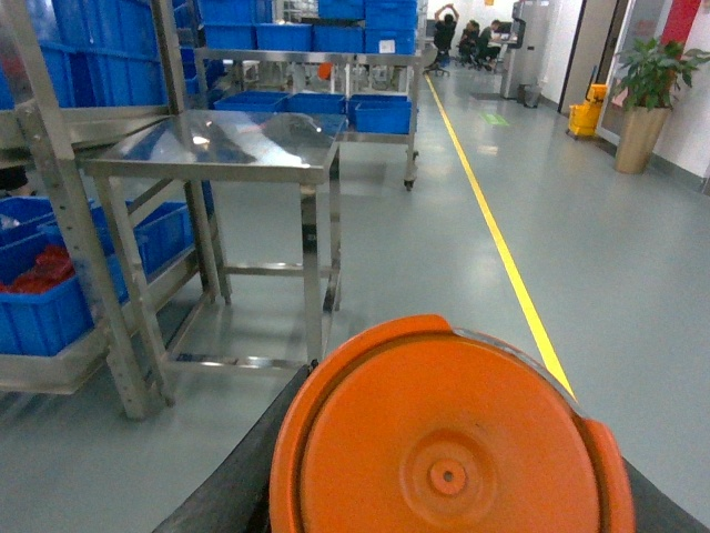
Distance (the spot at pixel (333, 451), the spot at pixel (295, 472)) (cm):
0.6
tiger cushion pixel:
not in view
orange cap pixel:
(449, 439)
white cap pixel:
not in view
